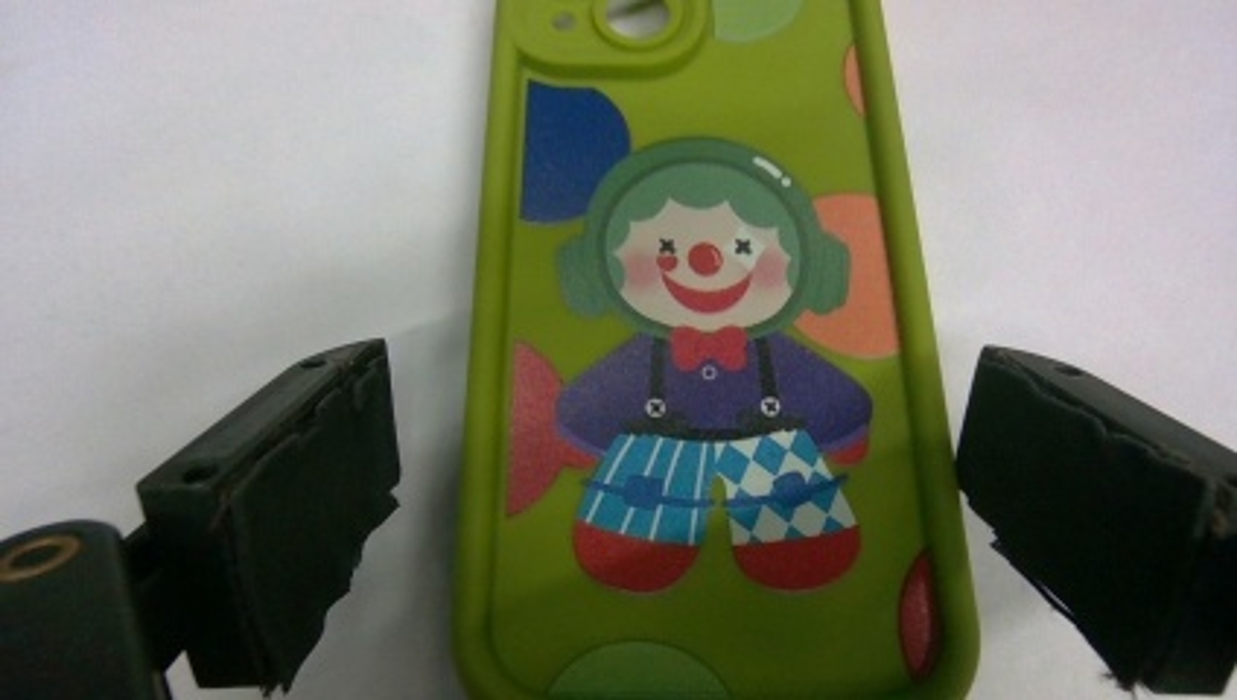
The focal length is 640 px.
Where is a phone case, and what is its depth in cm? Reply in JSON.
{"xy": [716, 546], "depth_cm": 9.4}
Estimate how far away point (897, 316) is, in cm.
10.5
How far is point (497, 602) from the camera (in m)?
0.091
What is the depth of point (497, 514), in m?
0.095
